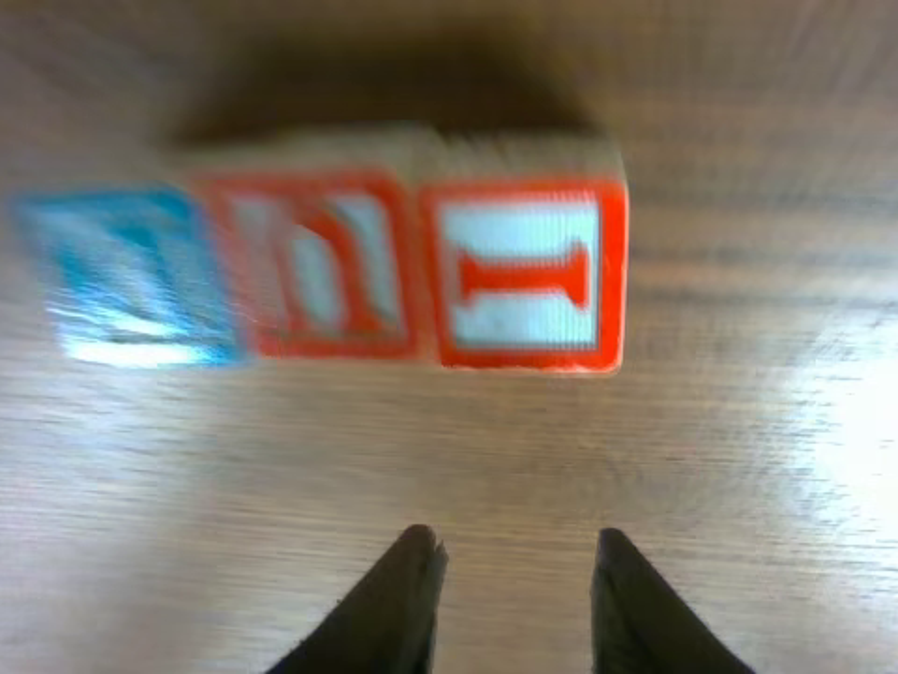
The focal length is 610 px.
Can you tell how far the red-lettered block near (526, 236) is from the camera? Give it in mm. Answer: 86 millimeters
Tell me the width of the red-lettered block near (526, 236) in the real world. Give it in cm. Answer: 3 centimeters
